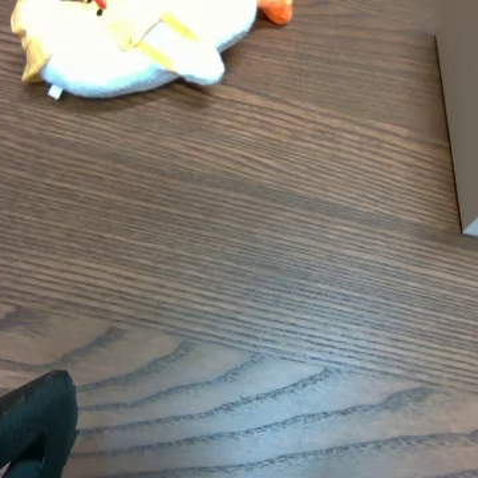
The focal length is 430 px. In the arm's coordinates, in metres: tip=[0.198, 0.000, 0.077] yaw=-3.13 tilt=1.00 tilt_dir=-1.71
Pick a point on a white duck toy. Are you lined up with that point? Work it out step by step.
White duck toy: at (108, 47)
Going straight down, the gripper lands at: (235, 434)
Offset right in the picture ~ -0.079 m
Offset up in the picture ~ 0.171 m
Picture right, in the arm's axes = (cos(yaw), sin(yaw)) = (cos(-3.13), sin(-3.13)) = (-1.000, -0.012)
Picture up, in the arm's axes = (-sin(yaw), cos(yaw)) = (0.012, -1.000)
Move = offset right * picture right + offset up * picture up = -0.079 * (-1.000, -0.012) + 0.171 * (0.012, -1.000) = (0.081, -0.170) m
New position = tip + move = (0.198, 0.000) + (0.081, -0.170) = (0.279, -0.170) m
Length of the move = sqrt(0.081**2 + (-0.170)**2) = 0.188 m
Lined up (within 0.02 m)? 0.188 >= 0.02, so no
